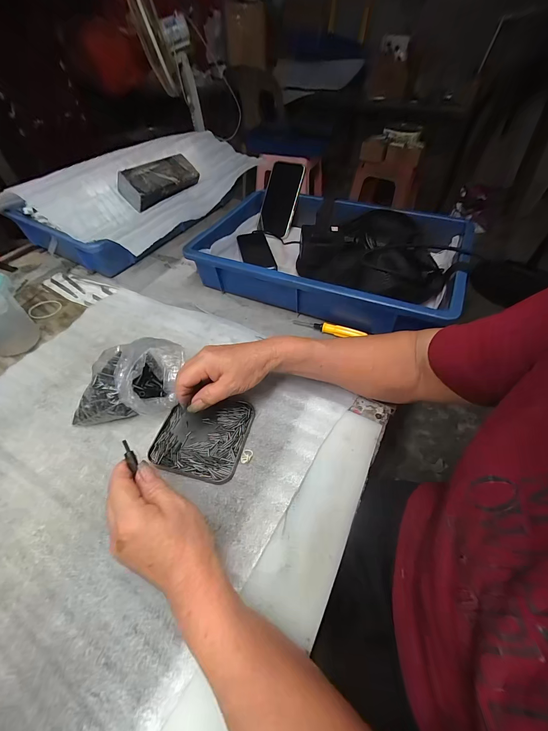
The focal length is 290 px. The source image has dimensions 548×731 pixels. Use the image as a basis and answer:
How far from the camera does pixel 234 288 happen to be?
0.517 meters

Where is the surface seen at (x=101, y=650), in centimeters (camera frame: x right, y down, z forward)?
(-13.7, 22.7, 23.3)

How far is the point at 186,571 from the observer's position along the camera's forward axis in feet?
0.697

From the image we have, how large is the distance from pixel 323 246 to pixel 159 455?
16.93 inches

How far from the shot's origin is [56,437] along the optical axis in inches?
14.00

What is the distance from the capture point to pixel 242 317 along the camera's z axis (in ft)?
1.616

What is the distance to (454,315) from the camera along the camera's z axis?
36.2cm

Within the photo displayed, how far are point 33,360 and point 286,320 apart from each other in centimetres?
37.3

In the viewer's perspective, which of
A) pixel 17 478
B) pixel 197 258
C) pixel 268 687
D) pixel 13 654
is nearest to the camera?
pixel 268 687

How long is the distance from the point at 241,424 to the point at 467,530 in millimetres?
238

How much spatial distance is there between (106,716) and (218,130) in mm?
2773

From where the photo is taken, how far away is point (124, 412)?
0.356 m

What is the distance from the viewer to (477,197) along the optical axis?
1687 millimetres

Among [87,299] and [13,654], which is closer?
[13,654]

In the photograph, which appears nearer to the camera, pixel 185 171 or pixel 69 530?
pixel 69 530

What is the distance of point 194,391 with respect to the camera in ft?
1.045

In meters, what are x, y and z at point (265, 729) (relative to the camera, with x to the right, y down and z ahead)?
(-0.005, 0.217, 0.175)

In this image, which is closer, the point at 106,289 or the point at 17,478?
the point at 17,478

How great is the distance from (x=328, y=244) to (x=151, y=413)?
0.407 meters

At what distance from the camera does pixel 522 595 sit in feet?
0.575

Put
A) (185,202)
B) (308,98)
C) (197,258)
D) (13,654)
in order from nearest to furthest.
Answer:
1. (13,654)
2. (197,258)
3. (185,202)
4. (308,98)

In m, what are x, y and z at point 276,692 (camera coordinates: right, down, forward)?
(0.001, 0.203, 0.182)

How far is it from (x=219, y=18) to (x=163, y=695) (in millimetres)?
2991
